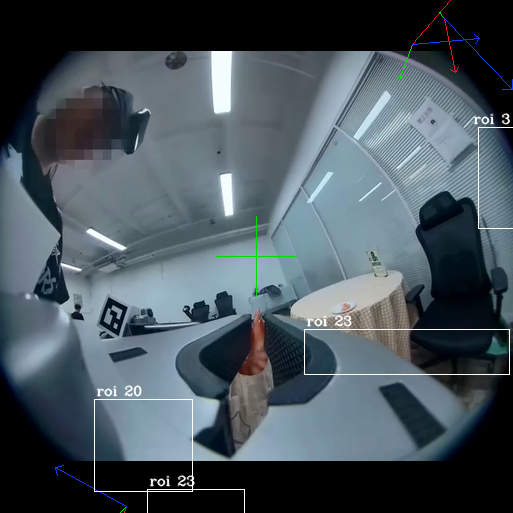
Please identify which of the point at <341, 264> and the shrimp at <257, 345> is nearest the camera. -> The shrimp at <257, 345>.
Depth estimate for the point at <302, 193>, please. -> Approx. 2.0 m.
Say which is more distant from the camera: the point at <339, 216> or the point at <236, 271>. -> The point at <236, 271>.
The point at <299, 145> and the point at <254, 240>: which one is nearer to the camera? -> The point at <299, 145>.
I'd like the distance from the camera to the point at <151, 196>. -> Approx. 2.4 m.
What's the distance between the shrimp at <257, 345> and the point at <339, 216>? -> Approx. 1.8 m.
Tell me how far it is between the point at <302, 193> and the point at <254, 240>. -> Approx. 2.4 m.
